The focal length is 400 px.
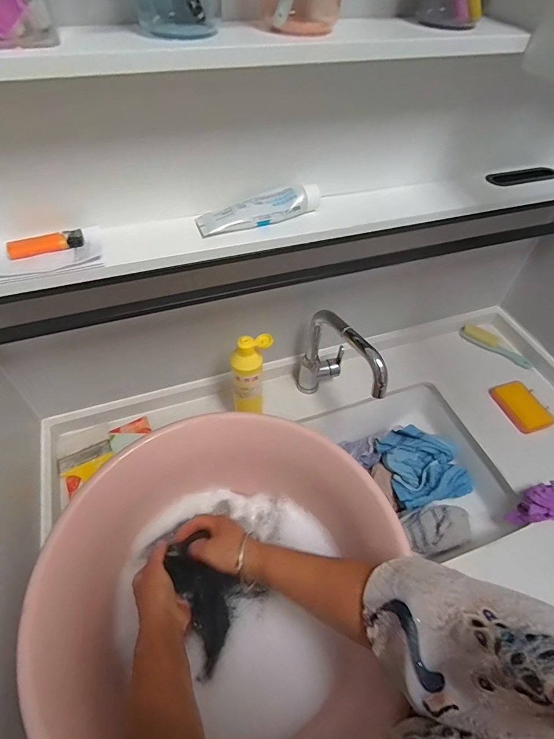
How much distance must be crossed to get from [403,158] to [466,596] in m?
0.598

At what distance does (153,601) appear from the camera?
17.90 inches

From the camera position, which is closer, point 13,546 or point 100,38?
point 100,38

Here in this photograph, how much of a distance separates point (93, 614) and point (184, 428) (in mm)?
251

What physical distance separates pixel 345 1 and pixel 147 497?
0.676 m

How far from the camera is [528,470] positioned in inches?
34.79

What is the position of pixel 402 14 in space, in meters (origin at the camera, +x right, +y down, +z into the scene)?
(0.142, -0.401, 0.449)

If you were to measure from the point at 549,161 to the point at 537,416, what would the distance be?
464mm

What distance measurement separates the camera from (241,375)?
643mm

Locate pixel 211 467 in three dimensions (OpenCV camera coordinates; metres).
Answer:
(-0.104, 0.155, 0.632)

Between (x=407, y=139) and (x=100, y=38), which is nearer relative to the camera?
(x=100, y=38)

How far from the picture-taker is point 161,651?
1.368 ft

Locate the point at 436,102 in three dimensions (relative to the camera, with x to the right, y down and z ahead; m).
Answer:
(0.216, -0.360, 0.536)

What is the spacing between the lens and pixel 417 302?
111.5 centimetres

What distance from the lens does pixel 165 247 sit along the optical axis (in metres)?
0.478

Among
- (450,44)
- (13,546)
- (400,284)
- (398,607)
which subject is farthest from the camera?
(400,284)

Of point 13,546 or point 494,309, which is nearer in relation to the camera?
point 13,546

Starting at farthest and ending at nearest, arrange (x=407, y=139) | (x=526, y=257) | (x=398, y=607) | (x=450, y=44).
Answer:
(x=526, y=257) → (x=407, y=139) → (x=450, y=44) → (x=398, y=607)

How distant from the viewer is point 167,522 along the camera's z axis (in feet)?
1.993

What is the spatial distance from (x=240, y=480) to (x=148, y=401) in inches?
10.72

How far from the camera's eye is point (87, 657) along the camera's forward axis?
0.440 metres

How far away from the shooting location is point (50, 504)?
648 mm

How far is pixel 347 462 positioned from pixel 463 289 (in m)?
0.726
